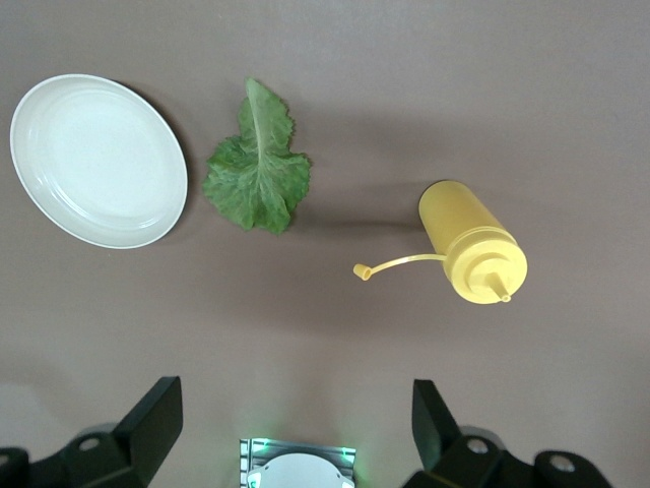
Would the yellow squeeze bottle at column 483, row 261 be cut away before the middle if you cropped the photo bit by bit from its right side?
Yes.
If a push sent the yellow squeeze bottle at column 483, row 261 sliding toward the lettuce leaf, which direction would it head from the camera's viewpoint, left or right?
Left.
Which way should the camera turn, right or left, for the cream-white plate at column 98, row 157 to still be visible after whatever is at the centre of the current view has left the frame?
Left.
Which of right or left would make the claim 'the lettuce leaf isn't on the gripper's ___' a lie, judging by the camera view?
Left.
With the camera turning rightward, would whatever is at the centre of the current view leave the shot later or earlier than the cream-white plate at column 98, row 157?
Later.
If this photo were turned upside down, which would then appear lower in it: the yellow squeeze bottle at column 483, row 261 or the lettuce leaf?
The lettuce leaf.
